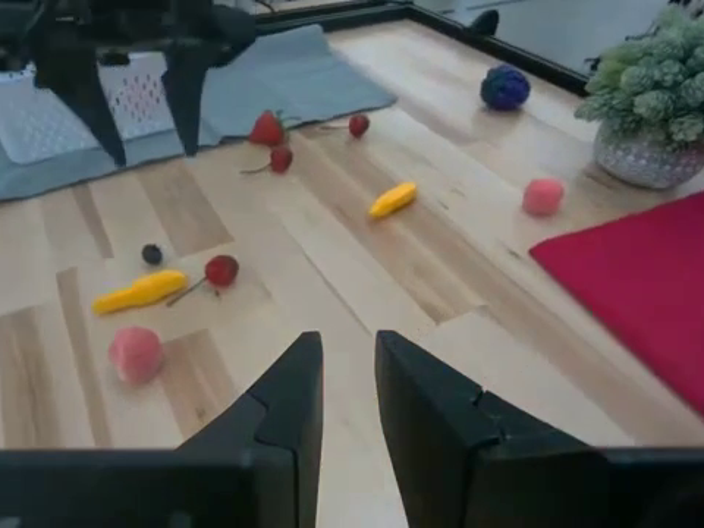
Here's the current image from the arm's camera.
Tell me if the pink ball at (137, 345) would slide into a 10 millimetres opening without touching the sides. Answer: Nope
What's the camera's distance to the pink ball at (137, 345), in mm? Tell me briefly. Answer: Around 274 millimetres.
